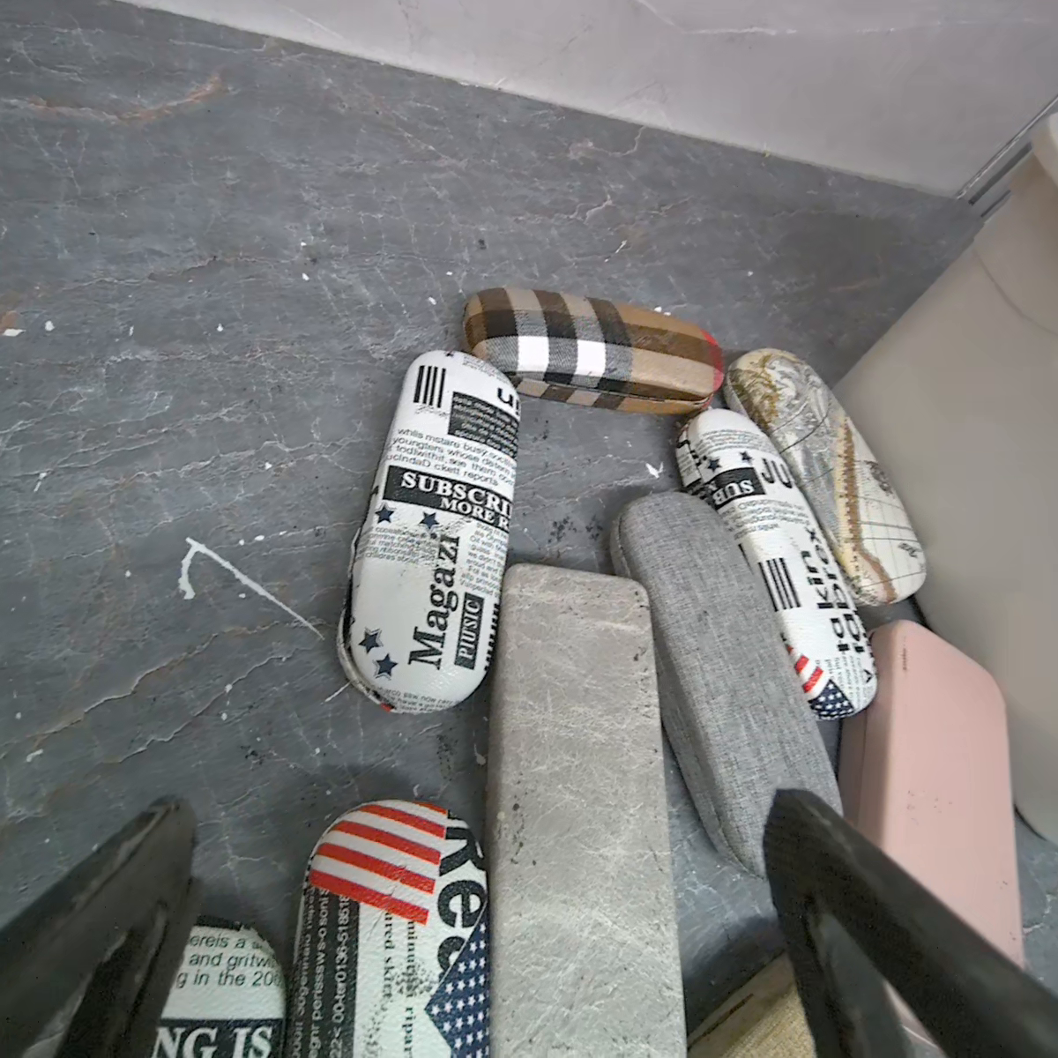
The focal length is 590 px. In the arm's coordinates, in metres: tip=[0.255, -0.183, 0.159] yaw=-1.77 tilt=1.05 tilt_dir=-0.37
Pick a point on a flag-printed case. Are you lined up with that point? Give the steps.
Flag-printed case: pixel (401, 915)
Where the gripper would land, going straight down: (384, 871)
Gap right in the image ≈ 0.005 m
Gap up in the image ≈ -0.011 m
Image right, in the arm's axes = (cos(yaw), sin(yaw)) = (cos(-1.77), sin(-1.77)) = (-0.198, -0.980)
Image up, in the arm's axes = (-sin(yaw), cos(yaw)) = (0.980, -0.198)
Move = gap right × image right + gap up × image up = 0.005 × (-0.198, -0.980) + (-0.011) × (0.980, -0.198) = (-0.012, -0.003) m
Target = tip + move = (0.255, -0.183) + (-0.012, -0.003) = (0.243, -0.186) m
Length of the move = √((-0.012)² + (-0.003)²) = 0.012 m
Lined up (within 0.02 m)? 0.012 < 0.02, so yes
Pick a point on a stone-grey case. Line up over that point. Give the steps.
Stone-grey case: pixel (576, 778)
Where the gripper would land, going straight down: (384, 871)
Gap right in the image ≈ 0.068 m
Gap up in the image ≈ 0.028 m
Image right, in the arm's axes = (cos(yaw), sin(yaw)) = (cos(-1.77), sin(-1.77)) = (-0.198, -0.980)
Image up, in the arm's axes = (-sin(yaw), cos(yaw)) = (0.980, -0.198)
Move = gap right × image right + gap up × image up = 0.068 × (-0.198, -0.980) + 0.028 × (0.980, -0.198) = (0.014, -0.072) m
Target = tip + move = (0.255, -0.183) + (0.014, -0.072) = (0.269, -0.255) m
Length of the move = √(0.014² + (-0.072)²) = 0.073 m
Lined up to begin with (within 0.02 m)? 0.073 ≥ 0.02, so no
